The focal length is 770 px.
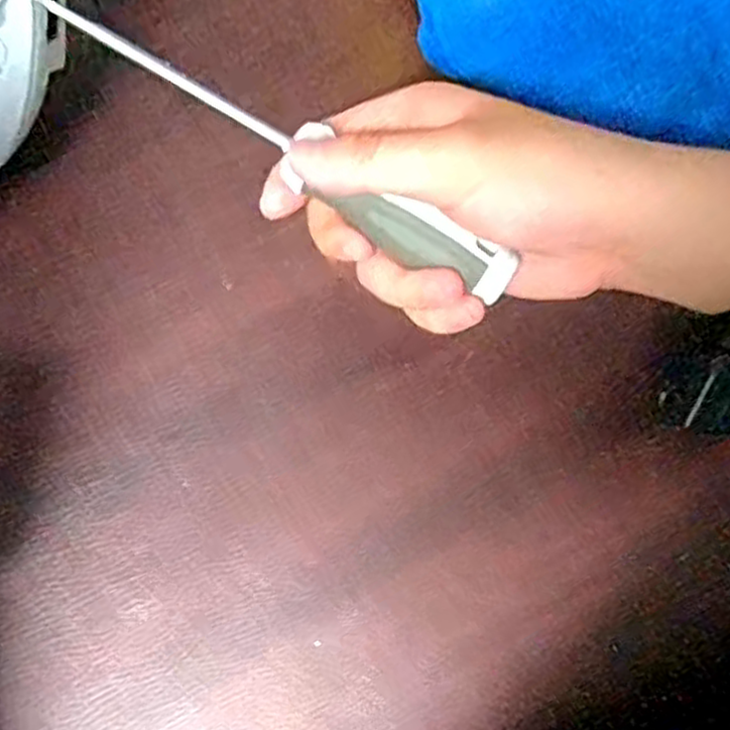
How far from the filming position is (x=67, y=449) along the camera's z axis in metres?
0.34

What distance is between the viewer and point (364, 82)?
400 mm

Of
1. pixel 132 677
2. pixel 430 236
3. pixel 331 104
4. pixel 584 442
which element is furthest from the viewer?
pixel 331 104

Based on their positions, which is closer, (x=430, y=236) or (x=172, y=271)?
(x=430, y=236)

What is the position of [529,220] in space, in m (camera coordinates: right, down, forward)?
(0.053, -0.045, 0.257)

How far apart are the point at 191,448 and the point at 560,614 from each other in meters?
0.18

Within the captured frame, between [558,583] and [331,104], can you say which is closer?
[558,583]

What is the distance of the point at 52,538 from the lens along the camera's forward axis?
32.1cm

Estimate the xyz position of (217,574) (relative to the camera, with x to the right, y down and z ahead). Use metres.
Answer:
(-0.064, 0.091, 0.323)

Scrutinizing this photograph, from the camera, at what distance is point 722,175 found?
0.27 meters

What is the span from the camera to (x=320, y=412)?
0.35 m

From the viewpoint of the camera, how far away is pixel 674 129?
34.0cm

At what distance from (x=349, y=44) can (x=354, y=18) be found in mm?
15

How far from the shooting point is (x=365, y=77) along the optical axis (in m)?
0.40

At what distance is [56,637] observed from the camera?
30.7 centimetres

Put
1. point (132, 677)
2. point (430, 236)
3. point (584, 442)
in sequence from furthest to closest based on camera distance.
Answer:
point (584, 442) > point (132, 677) > point (430, 236)

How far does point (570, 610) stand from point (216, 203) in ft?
0.81

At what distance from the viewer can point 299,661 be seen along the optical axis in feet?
1.03

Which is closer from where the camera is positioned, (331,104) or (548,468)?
(548,468)

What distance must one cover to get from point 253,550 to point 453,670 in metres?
0.10

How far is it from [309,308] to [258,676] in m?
0.17

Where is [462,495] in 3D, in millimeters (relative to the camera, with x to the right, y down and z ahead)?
(43, 59, 340)

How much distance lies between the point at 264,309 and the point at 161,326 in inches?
1.90
